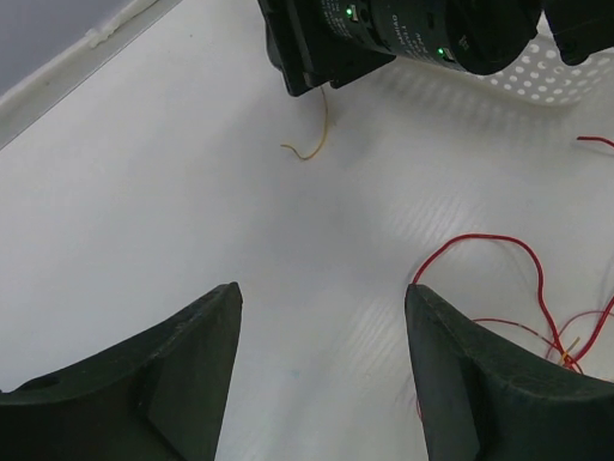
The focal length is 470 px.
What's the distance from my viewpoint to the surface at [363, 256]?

Roughly 0.318 m.

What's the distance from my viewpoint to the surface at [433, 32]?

Roughly 0.176 m.

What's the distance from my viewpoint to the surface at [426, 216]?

Roughly 0.329 m.

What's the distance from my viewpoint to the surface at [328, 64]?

Roughly 0.261 m.

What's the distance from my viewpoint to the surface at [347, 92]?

Roughly 0.379 m.

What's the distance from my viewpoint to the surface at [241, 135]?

Roughly 0.366 m.

